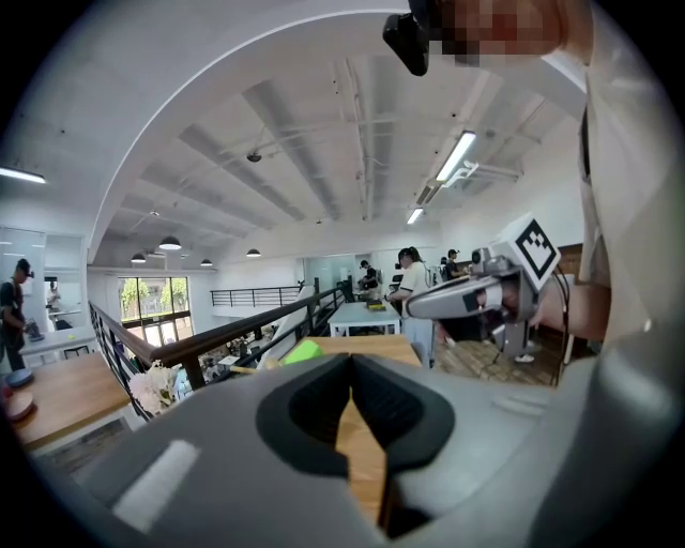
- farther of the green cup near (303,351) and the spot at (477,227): The spot at (477,227).
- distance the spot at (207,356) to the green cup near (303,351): 9.27 m.
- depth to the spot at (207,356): 5.70 m.
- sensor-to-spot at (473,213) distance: 3.64 m.
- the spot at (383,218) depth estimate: 5.98 m.
